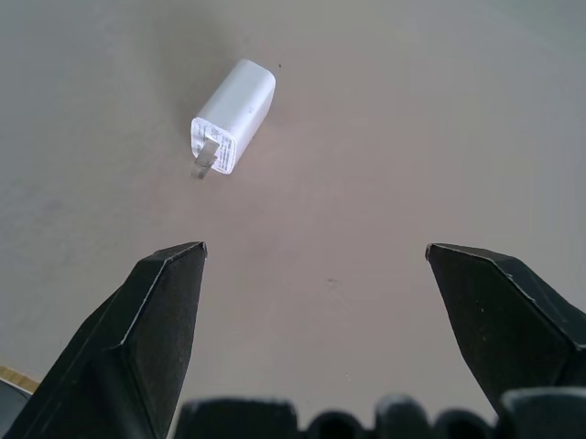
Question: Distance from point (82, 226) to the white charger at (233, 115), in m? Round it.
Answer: 0.10 metres or so.

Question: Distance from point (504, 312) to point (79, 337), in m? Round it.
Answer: 0.08 metres or so.

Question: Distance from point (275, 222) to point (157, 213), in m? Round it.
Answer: 0.07 metres or so.

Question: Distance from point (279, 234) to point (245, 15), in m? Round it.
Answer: 0.17 metres or so.

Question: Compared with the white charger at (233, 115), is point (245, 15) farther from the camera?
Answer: Yes

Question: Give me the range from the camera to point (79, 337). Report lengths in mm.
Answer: Estimated at 62 millimetres.

